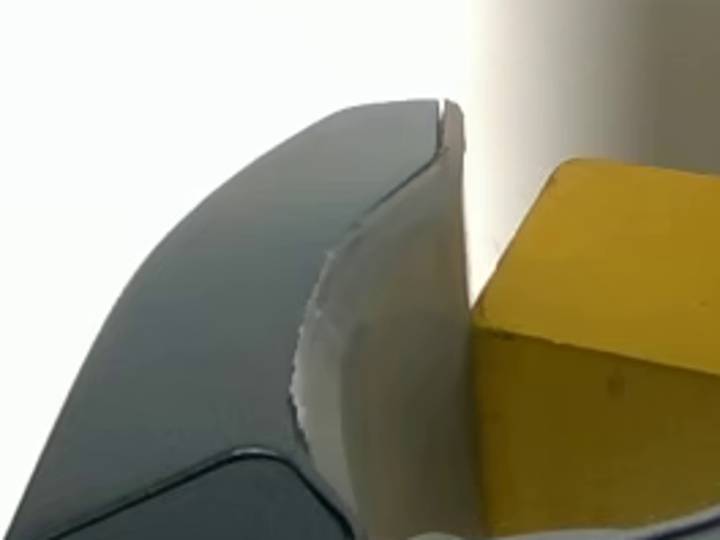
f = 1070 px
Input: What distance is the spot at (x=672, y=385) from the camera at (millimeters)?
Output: Around 110 mm
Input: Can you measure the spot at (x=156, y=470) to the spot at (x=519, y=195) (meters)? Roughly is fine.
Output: Around 0.16 m
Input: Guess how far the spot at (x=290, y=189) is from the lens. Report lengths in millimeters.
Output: Around 101 mm
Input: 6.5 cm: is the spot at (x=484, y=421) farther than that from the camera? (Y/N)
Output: Y
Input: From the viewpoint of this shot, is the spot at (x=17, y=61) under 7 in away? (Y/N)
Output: N
